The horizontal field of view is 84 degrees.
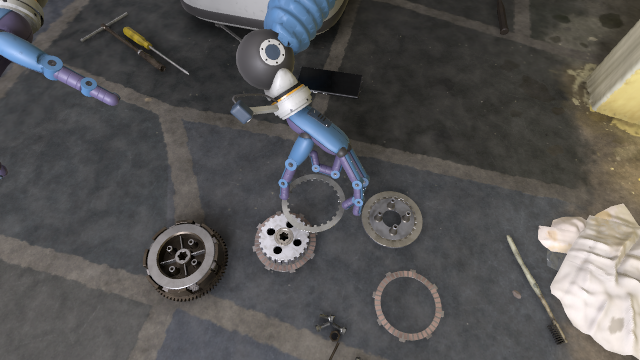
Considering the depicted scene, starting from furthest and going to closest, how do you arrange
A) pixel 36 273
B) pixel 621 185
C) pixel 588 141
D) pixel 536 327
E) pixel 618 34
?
pixel 618 34, pixel 588 141, pixel 621 185, pixel 36 273, pixel 536 327

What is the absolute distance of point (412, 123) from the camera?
78.0 centimetres

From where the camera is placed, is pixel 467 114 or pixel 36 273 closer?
pixel 36 273

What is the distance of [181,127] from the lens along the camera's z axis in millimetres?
778

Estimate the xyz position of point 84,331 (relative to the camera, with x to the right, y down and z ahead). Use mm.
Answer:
(-386, 249, 579)

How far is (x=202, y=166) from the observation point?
28.72 inches

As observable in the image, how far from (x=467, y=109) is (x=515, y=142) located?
124 mm

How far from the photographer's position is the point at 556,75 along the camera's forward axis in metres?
0.85

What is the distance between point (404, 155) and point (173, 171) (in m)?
0.48

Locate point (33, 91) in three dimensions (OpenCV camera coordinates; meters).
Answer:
(-0.673, -0.208, 0.830)

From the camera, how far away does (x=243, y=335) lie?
1.888 feet

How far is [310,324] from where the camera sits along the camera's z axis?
58.3 cm

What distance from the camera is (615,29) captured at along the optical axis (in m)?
0.92

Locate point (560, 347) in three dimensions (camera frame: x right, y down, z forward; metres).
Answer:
(0.384, 0.268, 0.565)

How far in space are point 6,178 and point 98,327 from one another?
391 millimetres

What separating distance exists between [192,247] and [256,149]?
241 mm

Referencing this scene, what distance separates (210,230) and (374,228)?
0.29 meters

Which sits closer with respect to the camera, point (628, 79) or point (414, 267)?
point (414, 267)

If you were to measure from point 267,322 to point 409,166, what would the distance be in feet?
1.33

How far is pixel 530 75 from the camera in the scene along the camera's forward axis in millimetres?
847

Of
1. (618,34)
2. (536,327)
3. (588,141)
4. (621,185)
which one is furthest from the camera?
(618,34)

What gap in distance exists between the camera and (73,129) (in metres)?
0.78

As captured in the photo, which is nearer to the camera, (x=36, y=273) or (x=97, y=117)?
(x=36, y=273)
